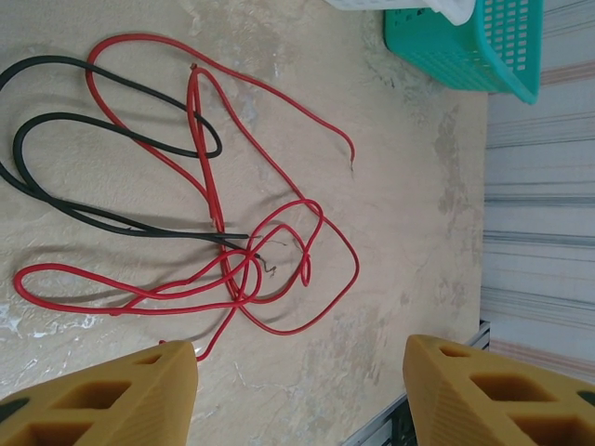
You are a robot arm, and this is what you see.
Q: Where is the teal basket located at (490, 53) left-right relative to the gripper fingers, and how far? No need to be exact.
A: It comes to 170 millimeters to the right.
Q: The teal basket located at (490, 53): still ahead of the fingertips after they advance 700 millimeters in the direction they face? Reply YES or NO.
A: NO
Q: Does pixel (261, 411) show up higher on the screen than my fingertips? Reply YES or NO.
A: NO.
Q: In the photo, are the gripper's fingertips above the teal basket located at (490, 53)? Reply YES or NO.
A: NO.
